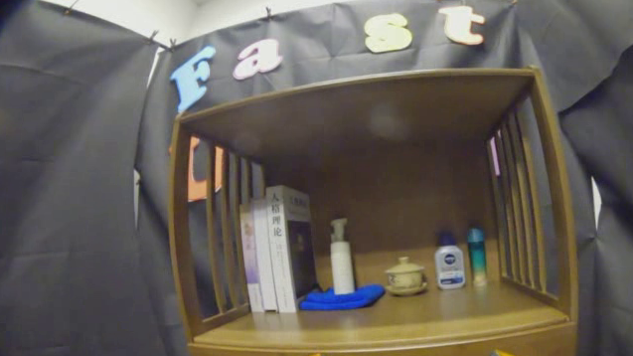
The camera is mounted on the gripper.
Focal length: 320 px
In this picture, how far from the camera is the wooden cabinet seen at <385, 337>? Tell me briefly.
=> Roughly 34.7 cm.
Please identify which of the blue cloth seen at <342, 302> and the white spray bottle seen at <342, 258> is nearest the camera. Answer in a sentence.
=> That would be the blue cloth.
Which is nearer to us in this shot, the small lidded pot seen at <405, 275> or the spot at pixel <246, 26>? Answer in a sentence.
=> The small lidded pot seen at <405, 275> is the nearer one.
